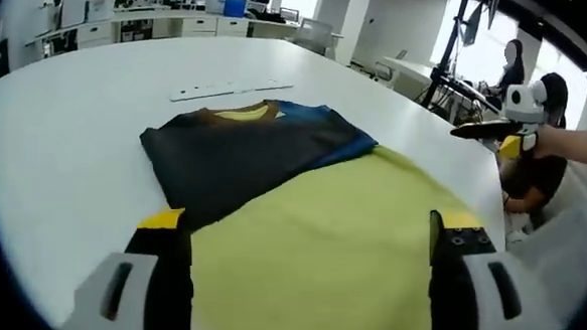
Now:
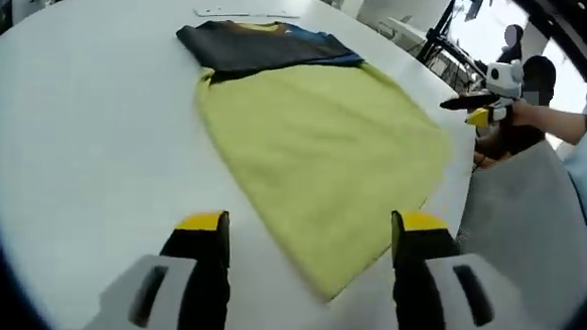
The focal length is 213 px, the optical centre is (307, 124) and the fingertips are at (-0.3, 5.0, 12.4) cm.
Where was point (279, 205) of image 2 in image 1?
out of view
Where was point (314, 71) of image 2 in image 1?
[317, 178]
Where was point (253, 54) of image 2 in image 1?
[236, 170]
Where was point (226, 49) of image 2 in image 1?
[200, 167]
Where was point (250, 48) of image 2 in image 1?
[232, 158]
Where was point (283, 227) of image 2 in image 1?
out of view
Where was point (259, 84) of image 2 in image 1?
[246, 222]
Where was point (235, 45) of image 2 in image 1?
[212, 156]
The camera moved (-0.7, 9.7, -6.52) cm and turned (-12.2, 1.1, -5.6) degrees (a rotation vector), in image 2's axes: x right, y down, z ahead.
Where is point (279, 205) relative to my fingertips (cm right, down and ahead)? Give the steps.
Match in image 1: out of view, so can't triangulate
Depth ≈ 15.2 cm
Right of the camera ≈ -2.2 cm
Down from the camera ≈ 6.1 cm
Offset = (right, down, depth) − fingertips = (-2.2, 6.1, 15.2) − (-0.3, 5.0, 12.4) = (-1.9, 1.1, 2.8) cm
Between the fingers? no
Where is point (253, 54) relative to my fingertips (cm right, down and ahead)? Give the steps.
Match in image 1: (236, 170)
Lens distortion: too large to triangulate
Depth ≈ 29.2 cm
Right of the camera ≈ -8.0 cm
Down from the camera ≈ -10.2 cm
Offset = (right, down, depth) − fingertips = (-8.0, -10.2, 29.2) − (-0.3, 5.0, 12.4) = (-7.7, -15.2, 16.8) cm
Between the fingers? no
